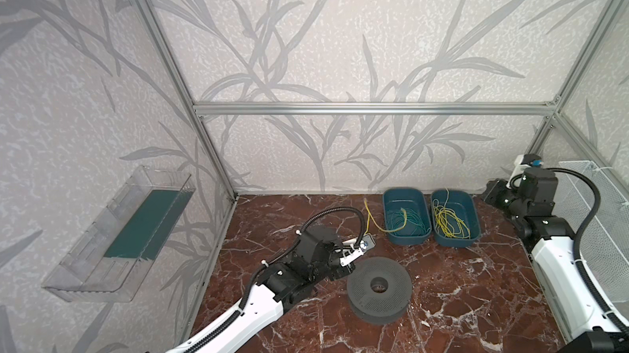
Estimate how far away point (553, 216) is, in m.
0.581
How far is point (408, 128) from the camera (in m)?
1.056
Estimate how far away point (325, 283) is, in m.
0.975
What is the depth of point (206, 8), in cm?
76.7
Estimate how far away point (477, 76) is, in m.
0.914
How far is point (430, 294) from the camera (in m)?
0.947
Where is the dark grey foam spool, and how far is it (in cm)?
(387, 307), 85.3 cm
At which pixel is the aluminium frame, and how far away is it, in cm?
(200, 109), 96.0 cm
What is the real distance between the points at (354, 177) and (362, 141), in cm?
18.1
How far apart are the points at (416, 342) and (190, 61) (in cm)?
106.3
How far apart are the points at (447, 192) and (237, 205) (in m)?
0.856
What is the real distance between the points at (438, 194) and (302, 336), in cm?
70.8
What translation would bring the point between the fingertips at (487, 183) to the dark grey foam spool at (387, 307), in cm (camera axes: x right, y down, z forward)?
-26.9, 35.8, 4.9
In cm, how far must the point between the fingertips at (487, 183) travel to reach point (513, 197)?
14.7
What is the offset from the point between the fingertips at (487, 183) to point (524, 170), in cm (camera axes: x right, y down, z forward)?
-1.1, -0.1, -19.9
